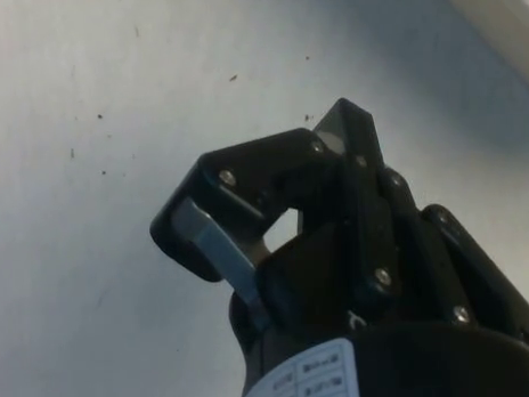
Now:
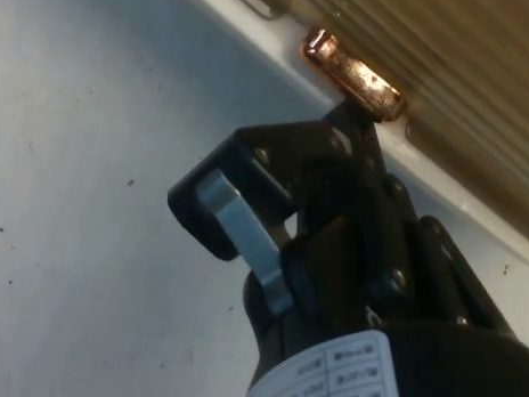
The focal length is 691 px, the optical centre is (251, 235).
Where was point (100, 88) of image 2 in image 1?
out of view
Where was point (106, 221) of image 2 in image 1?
[206, 118]
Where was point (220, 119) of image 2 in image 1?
[333, 17]
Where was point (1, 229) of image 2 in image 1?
[100, 116]
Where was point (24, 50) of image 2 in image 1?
out of view
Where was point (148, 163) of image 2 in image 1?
[254, 59]
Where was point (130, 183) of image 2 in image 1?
[234, 78]
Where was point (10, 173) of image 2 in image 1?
[114, 58]
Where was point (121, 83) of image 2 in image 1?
out of view
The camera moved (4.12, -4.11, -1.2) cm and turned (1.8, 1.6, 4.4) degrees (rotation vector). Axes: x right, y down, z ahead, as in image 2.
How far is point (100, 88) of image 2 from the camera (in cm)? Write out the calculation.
Same point in image 1: out of view, so can't triangulate
Depth by eye ≈ 36.5 cm
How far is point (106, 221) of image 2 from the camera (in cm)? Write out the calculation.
Same point in image 1: (206, 118)
Lens distortion: small
Without the rotation = (206, 118) rotated by (-1.8, -1.6, -4.4) degrees = (179, 144)
Disparity in y = 144 - 221 = -77 px
Pixels from centre = 144 - 235 = -91 px
Depth = (focal length * move down - pixels from centre * move ahead) / disparity = (691 * (-4.11) - (-91) * (-1.2)) / (-77) = (-2840.01 - 109.2) / (-77) = -2949.21 / (-77) = 38.3 cm
